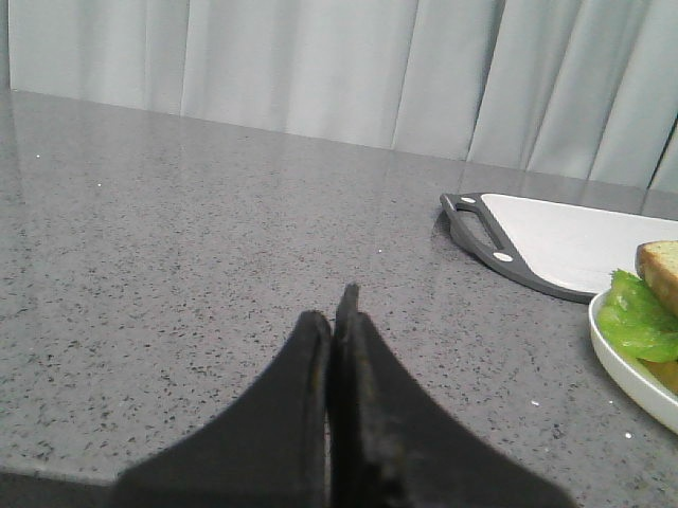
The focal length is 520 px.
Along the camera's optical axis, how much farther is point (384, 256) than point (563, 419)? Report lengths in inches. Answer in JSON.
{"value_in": 6.0}
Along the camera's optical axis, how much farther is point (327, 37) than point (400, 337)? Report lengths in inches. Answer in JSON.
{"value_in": 16.6}
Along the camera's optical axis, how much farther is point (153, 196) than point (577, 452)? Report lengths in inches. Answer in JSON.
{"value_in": 8.6}
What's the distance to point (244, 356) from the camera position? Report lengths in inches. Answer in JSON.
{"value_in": 10.4}
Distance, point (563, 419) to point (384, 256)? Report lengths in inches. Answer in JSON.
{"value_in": 7.2}
